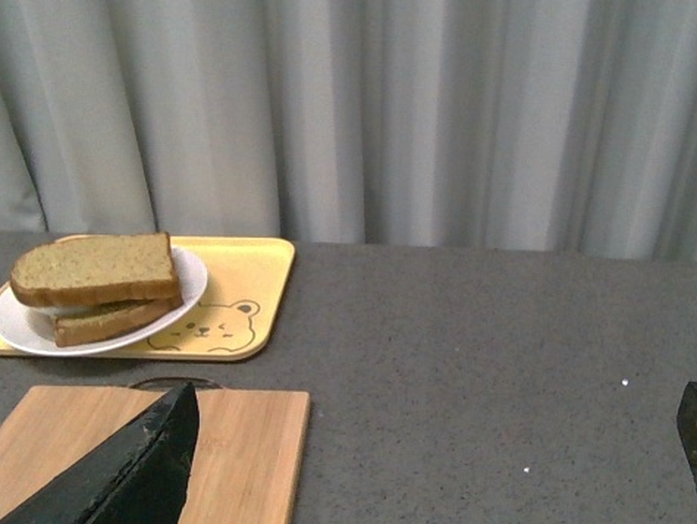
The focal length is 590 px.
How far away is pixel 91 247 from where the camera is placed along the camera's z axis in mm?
605

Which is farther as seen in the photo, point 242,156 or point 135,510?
point 242,156

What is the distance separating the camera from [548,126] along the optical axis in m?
0.653

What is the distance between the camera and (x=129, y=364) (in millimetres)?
557

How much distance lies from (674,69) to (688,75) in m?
0.018

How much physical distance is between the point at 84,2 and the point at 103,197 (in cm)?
23.1

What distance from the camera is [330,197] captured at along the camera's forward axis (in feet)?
2.396

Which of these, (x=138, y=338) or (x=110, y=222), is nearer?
(x=138, y=338)

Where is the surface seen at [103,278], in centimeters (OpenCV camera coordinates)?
(-22.8, 1.5, 55.4)

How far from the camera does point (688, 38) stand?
22.91 inches

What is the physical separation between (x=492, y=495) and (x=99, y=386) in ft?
1.105

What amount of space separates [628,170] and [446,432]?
1.349ft

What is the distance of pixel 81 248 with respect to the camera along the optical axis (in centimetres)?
60.3

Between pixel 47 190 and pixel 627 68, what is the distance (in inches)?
28.58

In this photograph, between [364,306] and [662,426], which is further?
[364,306]

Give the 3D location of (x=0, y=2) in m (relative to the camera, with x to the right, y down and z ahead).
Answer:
(-0.377, -0.282, 0.651)

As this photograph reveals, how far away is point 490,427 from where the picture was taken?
46.6 cm

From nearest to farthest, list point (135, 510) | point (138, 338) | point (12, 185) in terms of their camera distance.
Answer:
1. point (135, 510)
2. point (138, 338)
3. point (12, 185)

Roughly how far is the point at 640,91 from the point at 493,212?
21.7cm

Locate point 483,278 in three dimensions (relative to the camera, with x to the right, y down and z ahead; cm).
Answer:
(15.7, 1.9, 67.2)

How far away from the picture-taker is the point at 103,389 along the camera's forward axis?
50.7 cm

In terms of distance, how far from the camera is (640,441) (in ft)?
1.468

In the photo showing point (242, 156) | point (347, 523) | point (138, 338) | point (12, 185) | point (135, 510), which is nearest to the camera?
point (135, 510)
